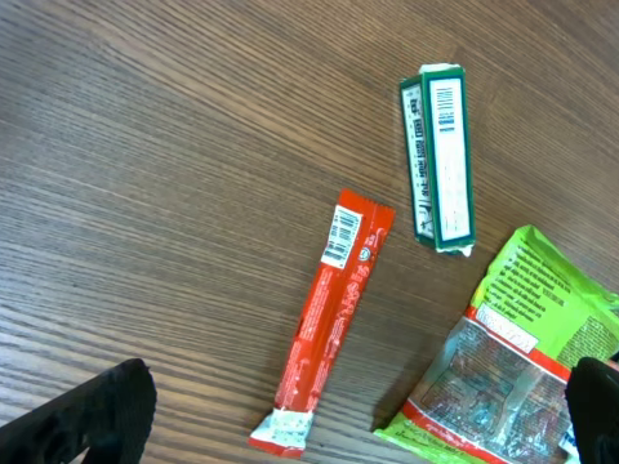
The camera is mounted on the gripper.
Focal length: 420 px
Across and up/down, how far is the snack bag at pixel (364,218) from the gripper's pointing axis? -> right 0.1 cm and down 2.5 cm
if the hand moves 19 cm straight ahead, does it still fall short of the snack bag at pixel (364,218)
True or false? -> false
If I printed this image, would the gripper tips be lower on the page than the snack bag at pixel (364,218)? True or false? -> true
